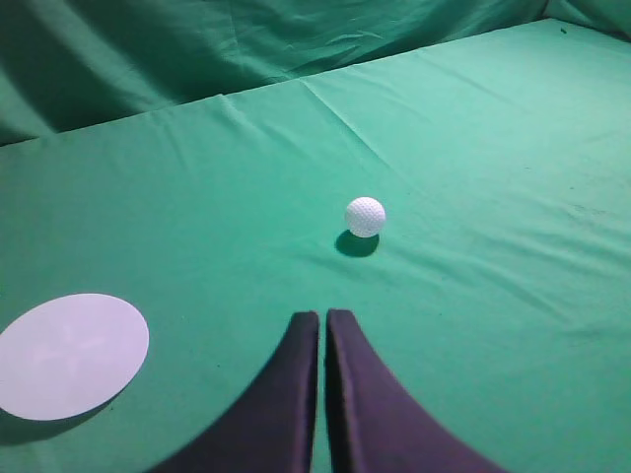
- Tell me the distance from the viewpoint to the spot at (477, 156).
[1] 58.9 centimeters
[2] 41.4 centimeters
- 1
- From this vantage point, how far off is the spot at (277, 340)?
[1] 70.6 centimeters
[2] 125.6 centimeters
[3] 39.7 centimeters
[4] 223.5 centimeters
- 3
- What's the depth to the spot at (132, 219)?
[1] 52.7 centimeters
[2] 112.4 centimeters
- 1
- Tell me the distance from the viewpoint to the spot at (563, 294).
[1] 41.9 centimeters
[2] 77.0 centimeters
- 1
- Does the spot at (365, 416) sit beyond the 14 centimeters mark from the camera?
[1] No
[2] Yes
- 1
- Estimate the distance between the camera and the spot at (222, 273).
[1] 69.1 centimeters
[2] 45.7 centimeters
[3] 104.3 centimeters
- 2
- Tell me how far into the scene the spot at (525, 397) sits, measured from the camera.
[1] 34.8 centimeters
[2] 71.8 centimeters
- 1
